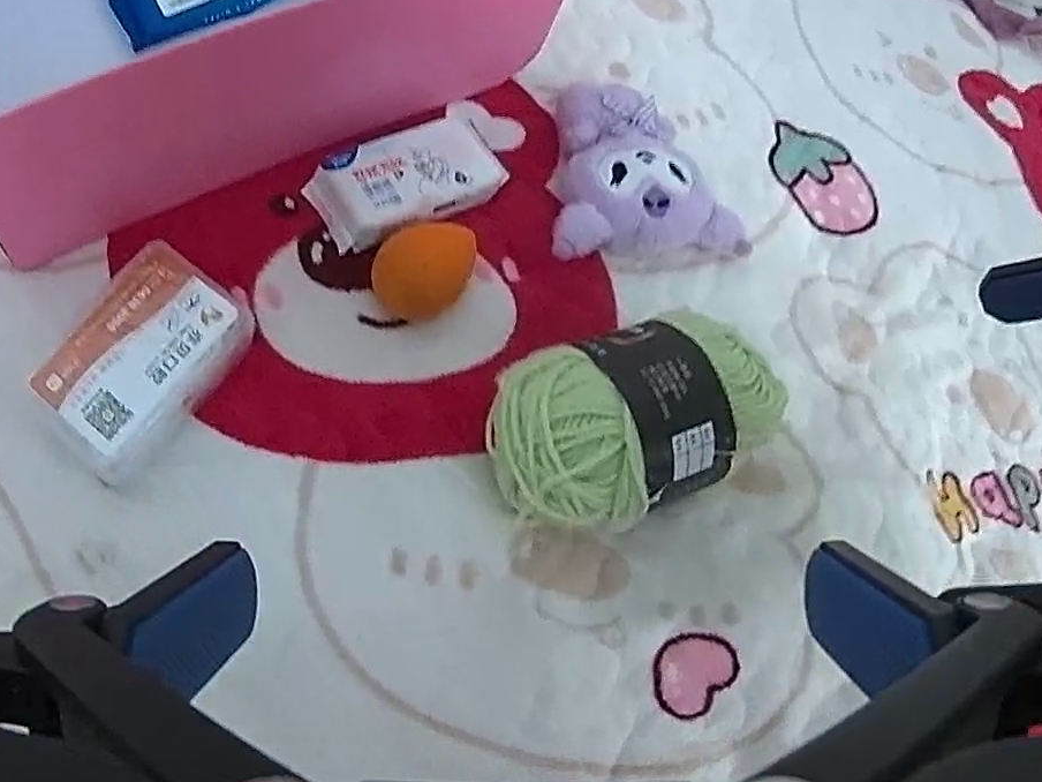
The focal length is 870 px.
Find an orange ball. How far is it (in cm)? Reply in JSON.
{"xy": [420, 264], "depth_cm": 36.0}
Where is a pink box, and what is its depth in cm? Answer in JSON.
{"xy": [74, 135], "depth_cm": 28.1}
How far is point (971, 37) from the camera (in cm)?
58.0
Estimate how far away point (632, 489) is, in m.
0.31
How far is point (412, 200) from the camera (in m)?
0.38
